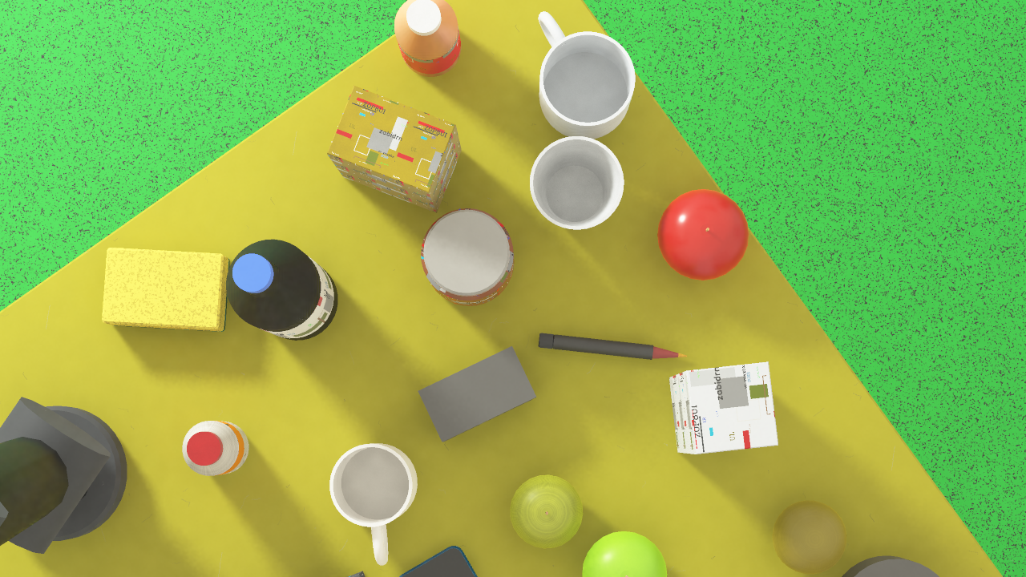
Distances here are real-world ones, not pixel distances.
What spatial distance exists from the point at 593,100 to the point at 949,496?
1.02 metres

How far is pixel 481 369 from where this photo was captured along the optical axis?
1.74m

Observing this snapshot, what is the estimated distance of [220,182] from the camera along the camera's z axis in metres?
1.80

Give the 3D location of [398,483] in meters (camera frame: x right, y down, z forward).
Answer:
(-0.106, 0.181, 1.771)

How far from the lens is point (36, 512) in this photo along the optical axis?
1494mm

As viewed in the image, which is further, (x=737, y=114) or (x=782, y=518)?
(x=737, y=114)

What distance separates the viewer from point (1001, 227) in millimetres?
2580

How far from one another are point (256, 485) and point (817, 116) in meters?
1.13

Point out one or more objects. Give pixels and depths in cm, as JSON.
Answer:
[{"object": "mug", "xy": [373, 490], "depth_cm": 177.1}, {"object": "cup", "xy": [576, 183], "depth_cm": 179.2}]

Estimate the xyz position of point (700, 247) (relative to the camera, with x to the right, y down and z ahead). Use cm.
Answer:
(16.9, -3.7, 171.5)

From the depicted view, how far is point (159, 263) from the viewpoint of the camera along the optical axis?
1.75 m

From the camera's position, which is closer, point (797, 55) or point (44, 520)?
point (44, 520)

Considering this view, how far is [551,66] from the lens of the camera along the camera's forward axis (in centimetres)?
178.7

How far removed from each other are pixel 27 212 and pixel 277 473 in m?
0.96

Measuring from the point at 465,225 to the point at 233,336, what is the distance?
0.26 metres

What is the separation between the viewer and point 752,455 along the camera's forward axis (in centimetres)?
177.5

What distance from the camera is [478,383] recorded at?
173.8 cm
